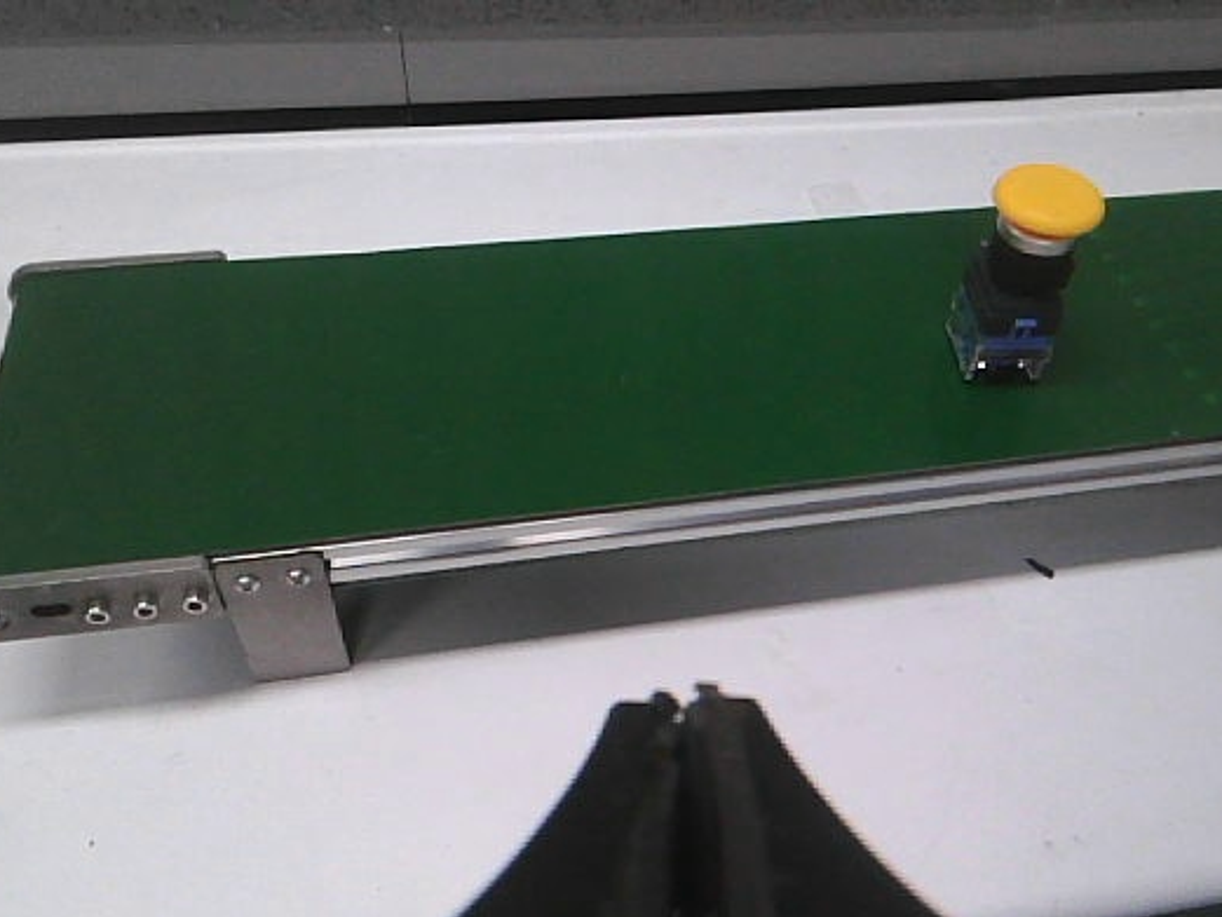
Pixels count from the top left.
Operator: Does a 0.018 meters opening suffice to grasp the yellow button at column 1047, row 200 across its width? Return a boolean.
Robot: false
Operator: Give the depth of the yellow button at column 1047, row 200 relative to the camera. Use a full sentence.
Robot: The estimated depth of the yellow button at column 1047, row 200 from the camera is 0.396 meters.
